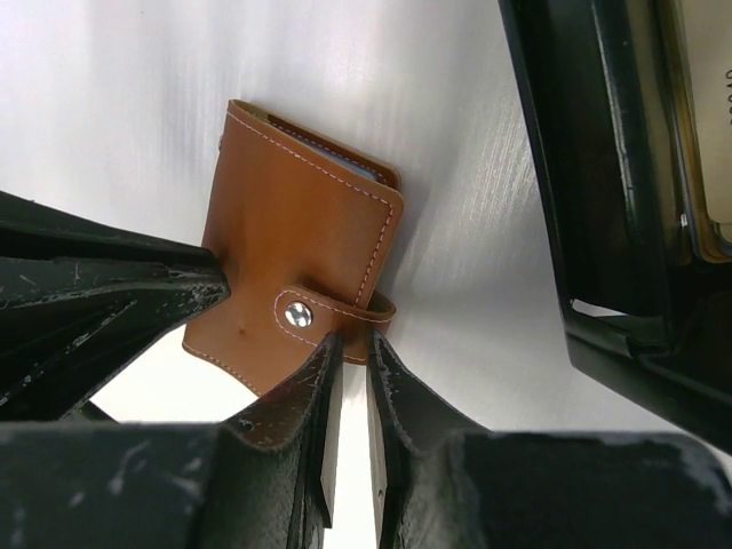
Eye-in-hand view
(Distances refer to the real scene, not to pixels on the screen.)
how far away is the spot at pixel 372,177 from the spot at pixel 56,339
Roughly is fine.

4 inches

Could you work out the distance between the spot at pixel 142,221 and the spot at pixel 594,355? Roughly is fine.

8 inches

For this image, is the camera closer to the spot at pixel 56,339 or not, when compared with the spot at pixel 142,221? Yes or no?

yes

